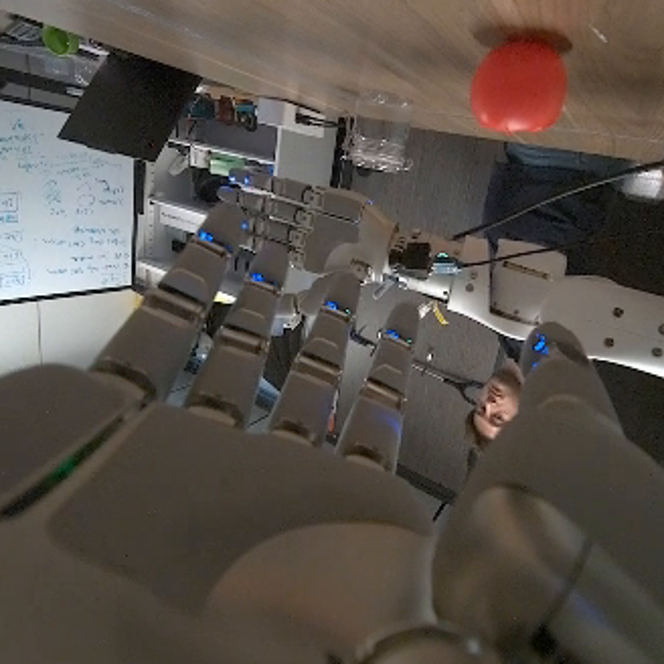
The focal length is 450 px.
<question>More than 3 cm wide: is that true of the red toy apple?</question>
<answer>Yep</answer>
